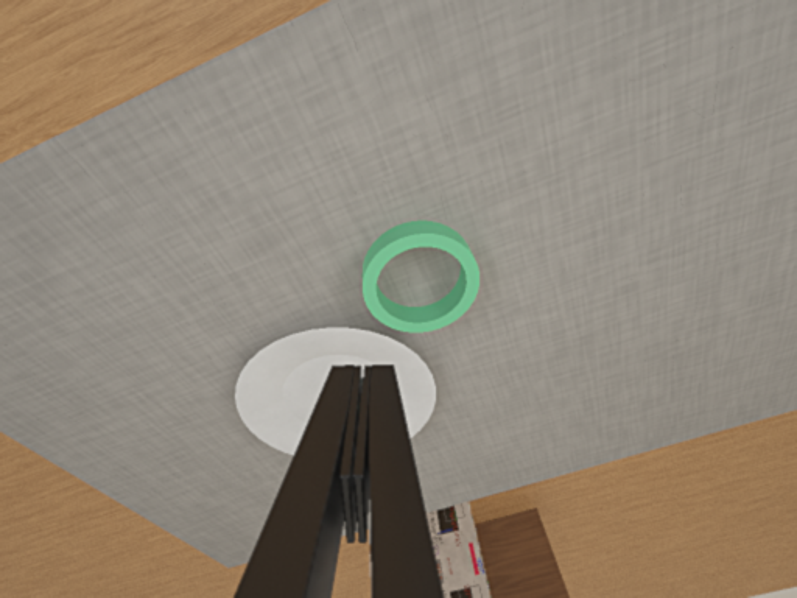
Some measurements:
| the plate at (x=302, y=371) along-axis offset from the jaw tips | 24.1cm |
| left-right and up-down from the tool axis to the point at (x=223, y=419) | 18.0cm left, 24.0cm down |
| the plate left/right of gripper | left |
| the roll of tape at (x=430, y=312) left/right of gripper | right |
| end effector tip to the point at (x=386, y=137) distance | 22.1cm |
| L/R offset from the fingertips to the point at (x=679, y=178) | 24.1cm right |
| forward distance from fingertips along the approach axis to the roll of tape | 23.0cm |
| the point at (x=679, y=178) axial distance ahead of gripper | 23.6cm |
